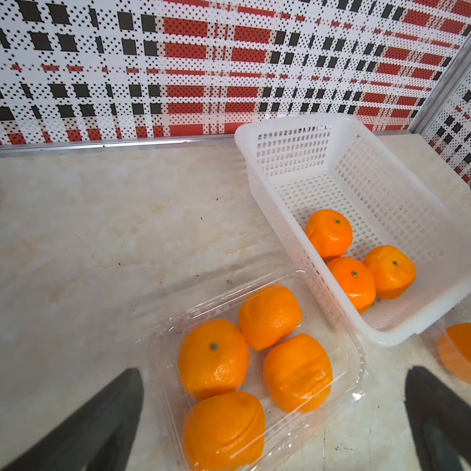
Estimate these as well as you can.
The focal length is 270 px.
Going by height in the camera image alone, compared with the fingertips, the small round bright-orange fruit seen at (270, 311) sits higher.
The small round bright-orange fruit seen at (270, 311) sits 205 millimetres from the gripper's fingertips.
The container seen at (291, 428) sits 256 millimetres from the gripper's fingertips.
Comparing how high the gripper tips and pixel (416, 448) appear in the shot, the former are higher.
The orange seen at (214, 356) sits 192 millimetres from the gripper's fingertips.
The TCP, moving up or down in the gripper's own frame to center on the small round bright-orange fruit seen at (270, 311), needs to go 121 millimetres down.
